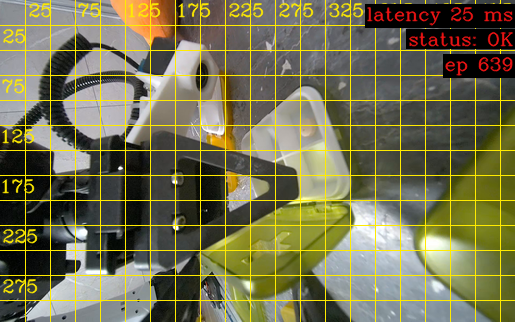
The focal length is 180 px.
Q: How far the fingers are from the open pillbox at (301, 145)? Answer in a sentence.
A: Distance is 7.9 cm.
